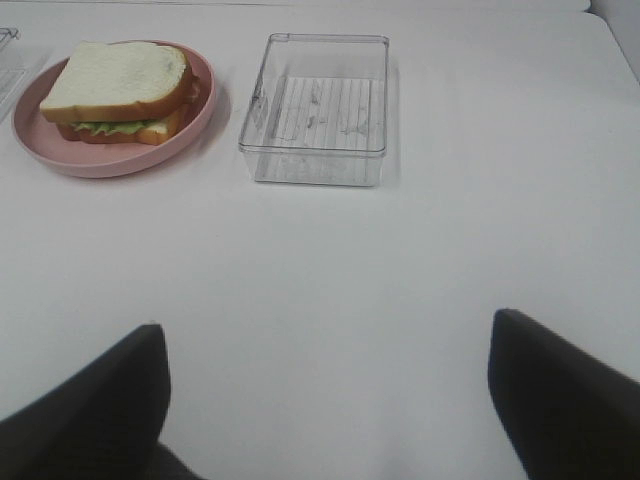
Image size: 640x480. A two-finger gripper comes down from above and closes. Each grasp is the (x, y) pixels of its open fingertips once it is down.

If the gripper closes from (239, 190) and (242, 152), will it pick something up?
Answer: No

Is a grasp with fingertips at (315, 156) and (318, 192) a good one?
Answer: Yes

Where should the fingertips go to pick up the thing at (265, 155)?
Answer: [[244, 104], [278, 107]]

